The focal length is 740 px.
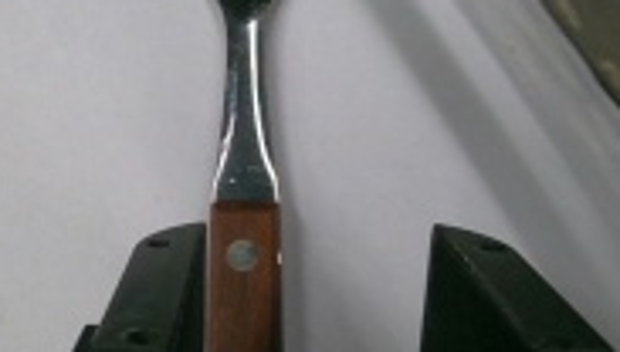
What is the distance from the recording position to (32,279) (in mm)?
140

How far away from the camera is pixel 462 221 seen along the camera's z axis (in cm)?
14.3

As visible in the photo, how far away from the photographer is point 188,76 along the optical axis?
151 mm

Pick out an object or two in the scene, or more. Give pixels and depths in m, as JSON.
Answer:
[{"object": "handle", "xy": [245, 330], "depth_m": 0.113}]

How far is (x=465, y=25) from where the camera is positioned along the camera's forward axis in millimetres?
153

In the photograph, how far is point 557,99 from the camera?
149 mm

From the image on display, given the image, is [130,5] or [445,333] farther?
[130,5]

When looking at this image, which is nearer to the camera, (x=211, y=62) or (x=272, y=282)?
(x=272, y=282)

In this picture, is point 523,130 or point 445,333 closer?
point 445,333

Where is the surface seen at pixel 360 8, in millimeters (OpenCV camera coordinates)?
(10, -34, 154)

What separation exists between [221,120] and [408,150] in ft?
0.122

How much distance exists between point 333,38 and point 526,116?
4.1 cm

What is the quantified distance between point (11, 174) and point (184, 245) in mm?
69

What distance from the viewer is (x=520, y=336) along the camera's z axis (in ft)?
0.245

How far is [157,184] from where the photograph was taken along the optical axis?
0.145 metres

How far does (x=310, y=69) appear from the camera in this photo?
0.495 feet

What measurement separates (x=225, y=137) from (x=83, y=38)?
0.038 metres

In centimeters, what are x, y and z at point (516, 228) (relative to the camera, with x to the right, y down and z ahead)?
(3.9, 1.0, 14.2)
